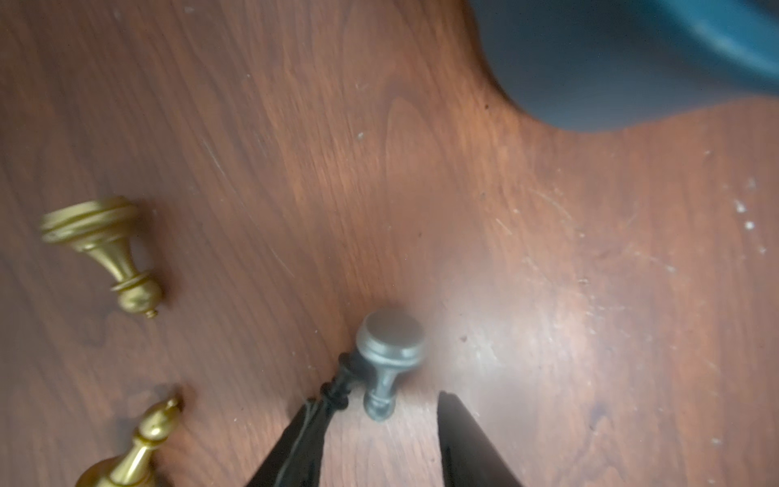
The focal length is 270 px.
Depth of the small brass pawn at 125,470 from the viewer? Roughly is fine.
11 centimeters

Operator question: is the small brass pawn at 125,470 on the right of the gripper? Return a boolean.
false

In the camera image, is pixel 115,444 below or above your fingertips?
below

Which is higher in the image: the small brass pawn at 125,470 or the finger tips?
the finger tips

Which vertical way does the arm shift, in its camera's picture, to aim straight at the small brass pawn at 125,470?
down

